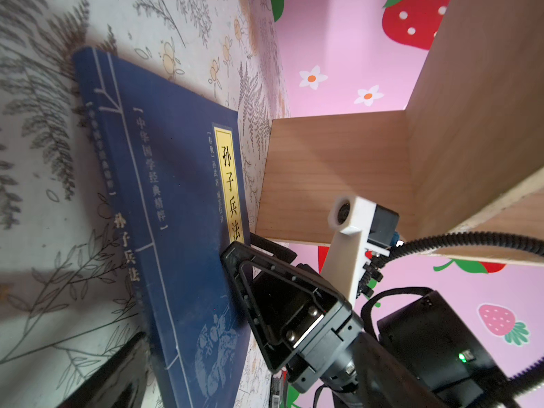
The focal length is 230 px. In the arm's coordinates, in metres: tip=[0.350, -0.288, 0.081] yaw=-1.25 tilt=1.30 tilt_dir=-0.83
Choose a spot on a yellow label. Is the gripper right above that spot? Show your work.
Yellow label: pixel (224, 136)
Spot straight below the gripper: (167, 331)
Error right in the image ≈ 0.076 m
Error up in the image ≈ 0.099 m
Image right, in the arm's axes = (cos(yaw), sin(yaw)) = (cos(-1.25), sin(-1.25)) = (0.315, -0.949)
Image up, in the arm's axes = (-sin(yaw), cos(yaw)) = (0.949, 0.315)
Move = error right * image right + error up * image up = 0.076 * (0.315, -0.949) + 0.099 * (0.949, 0.315) = (0.118, -0.041) m
Target = tip + move = (0.350, -0.288) + (0.118, -0.041) = (0.468, -0.329) m
Length of the move = sqrt(0.118^2 + (-0.041)^2) = 0.125 m
Lined up (within 0.02 m)? 0.125 >= 0.02, so no
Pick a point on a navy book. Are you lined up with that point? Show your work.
Navy book: pixel (164, 135)
Spot straight below the gripper: (167, 331)
Error right in the image ≈ 0.008 m
Error up in the image ≈ 0.084 m
Image right, in the arm's axes = (cos(yaw), sin(yaw)) = (cos(-1.25), sin(-1.25)) = (0.315, -0.949)
Image up, in the arm's axes = (-sin(yaw), cos(yaw)) = (0.949, 0.315)
Move = error right * image right + error up * image up = 0.008 * (0.315, -0.949) + 0.084 * (0.949, 0.315) = (0.082, 0.019) m
Target = tip + move = (0.350, -0.288) + (0.082, 0.019) = (0.432, -0.269) m
Length of the move = sqrt(0.082^2 + 0.019^2) = 0.084 m
Lined up (within 0.02 m)? 0.084 >= 0.02, so no
